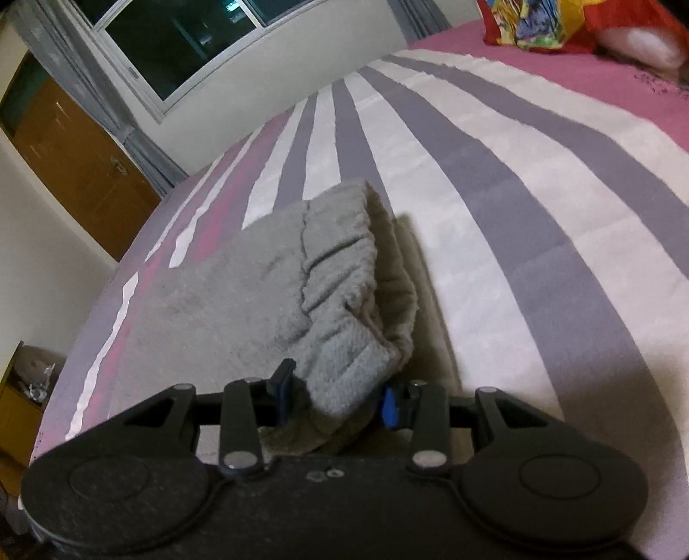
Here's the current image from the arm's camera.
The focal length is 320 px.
Estimate the real-world distance between the spot at pixel (489, 327) and the gathered waistband at pixel (344, 301). Answer: 8.0 centimetres
Estimate the real-world distance between the spot at pixel (595, 265) and the spot at pixel (378, 111). Answer: 44.2 centimetres
Estimate the real-world distance between the spot at pixel (453, 352) and the spot at pixel (109, 353). Answer: 54.7 centimetres
Estimate the real-world distance between the spot at pixel (394, 181) and the spot at pixel (273, 163). Answer: 36.3 centimetres
checking depth order, the spot at pixel (378, 111) or the spot at pixel (453, 352) nearer the camera? Answer: the spot at pixel (453, 352)
Which lies at the greater depth: the gathered waistband at pixel (344, 301) or the spot at pixel (489, 327)? Answer: the spot at pixel (489, 327)
